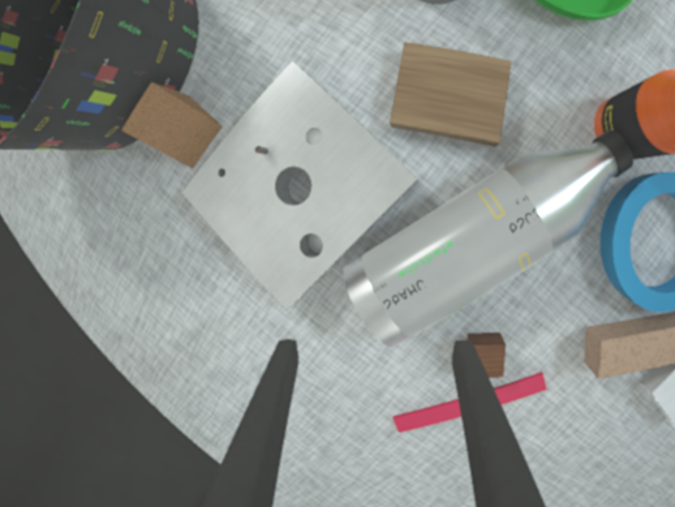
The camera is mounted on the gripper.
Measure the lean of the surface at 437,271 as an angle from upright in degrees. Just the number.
86
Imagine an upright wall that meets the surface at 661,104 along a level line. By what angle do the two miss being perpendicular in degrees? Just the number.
62
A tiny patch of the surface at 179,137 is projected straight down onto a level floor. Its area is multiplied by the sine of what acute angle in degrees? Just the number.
41
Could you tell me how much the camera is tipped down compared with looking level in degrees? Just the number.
74
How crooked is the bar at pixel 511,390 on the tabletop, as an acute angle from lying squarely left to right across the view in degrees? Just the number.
21
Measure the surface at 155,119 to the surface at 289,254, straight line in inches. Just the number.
6
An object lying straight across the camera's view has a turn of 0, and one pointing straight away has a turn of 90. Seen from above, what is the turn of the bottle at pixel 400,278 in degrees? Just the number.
34
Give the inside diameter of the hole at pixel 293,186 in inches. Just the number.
1
